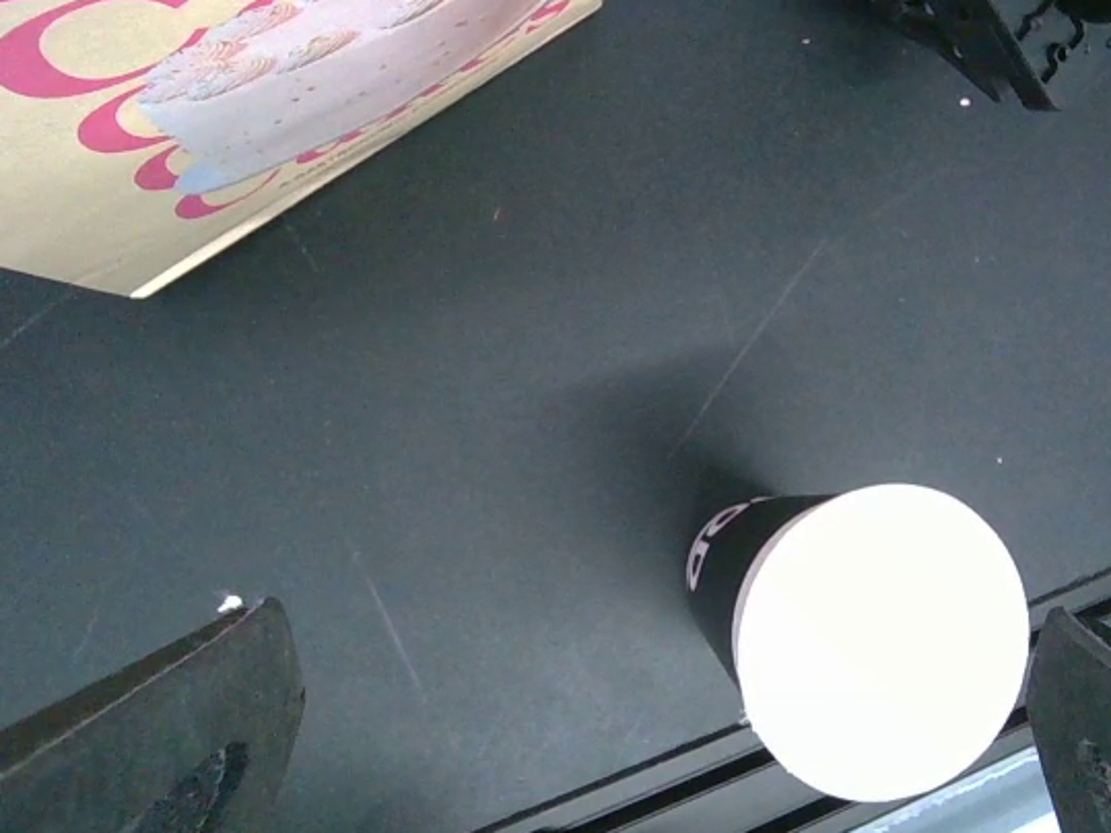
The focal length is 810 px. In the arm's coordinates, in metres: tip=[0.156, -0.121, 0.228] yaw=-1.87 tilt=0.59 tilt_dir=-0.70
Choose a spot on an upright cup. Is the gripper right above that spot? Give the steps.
Upright cup: at (883, 640)
Spot straight below the gripper: (522, 516)
Offset right in the image ≈ 0.091 m
Offset up in the image ≈ -0.026 m
Image right, in the arm's axes = (cos(yaw), sin(yaw)) = (cos(-1.87), sin(-1.87)) = (-0.295, -0.956)
Image up, in the arm's axes = (-sin(yaw), cos(yaw)) = (0.956, -0.295)
Move = offset right · image right + offset up · image up = 0.091 · (-0.295, -0.956) + (-0.026) · (0.956, -0.295) = (-0.052, -0.079) m
Goal = tip + move = (0.156, -0.121) + (-0.052, -0.079) = (0.104, -0.200) m
Length of the move = √((-0.052)² + (-0.079)²) = 0.095 m
Lined up (within 0.02 m)? 0.095 ≥ 0.02, so no
